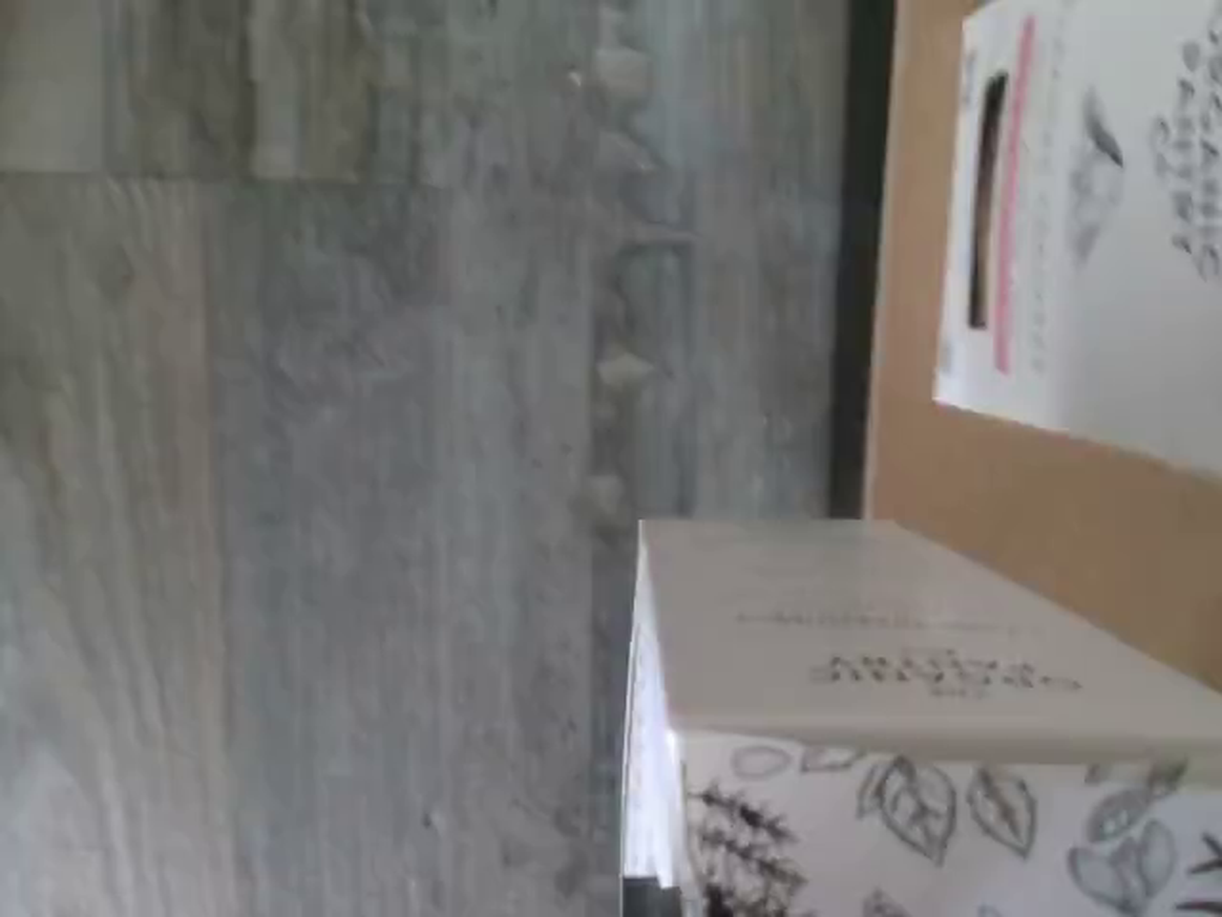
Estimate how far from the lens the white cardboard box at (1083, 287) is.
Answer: The depth of the white cardboard box at (1083, 287) is 26.9 cm.
